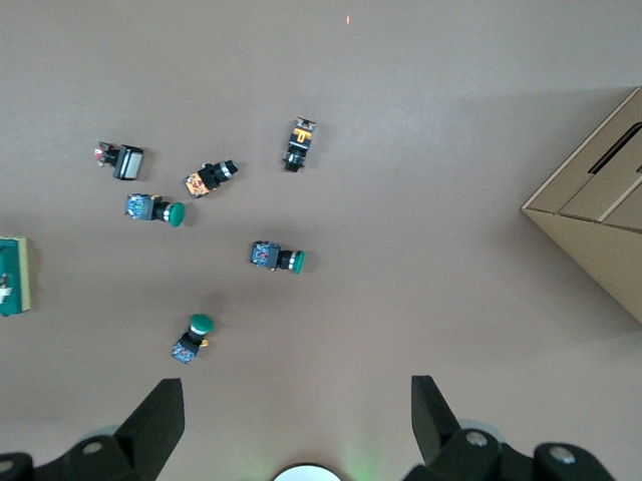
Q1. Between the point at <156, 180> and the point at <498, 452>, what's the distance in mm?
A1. roughly 602 mm

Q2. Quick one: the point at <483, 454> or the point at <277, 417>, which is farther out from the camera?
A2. the point at <277, 417>

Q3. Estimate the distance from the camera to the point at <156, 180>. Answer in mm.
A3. roughly 597 mm

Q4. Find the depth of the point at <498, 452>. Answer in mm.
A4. roughly 99 mm

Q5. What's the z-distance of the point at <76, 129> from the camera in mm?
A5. roughly 582 mm

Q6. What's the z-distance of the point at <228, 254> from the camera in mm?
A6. roughly 620 mm

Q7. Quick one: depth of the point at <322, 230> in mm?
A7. roughly 613 mm

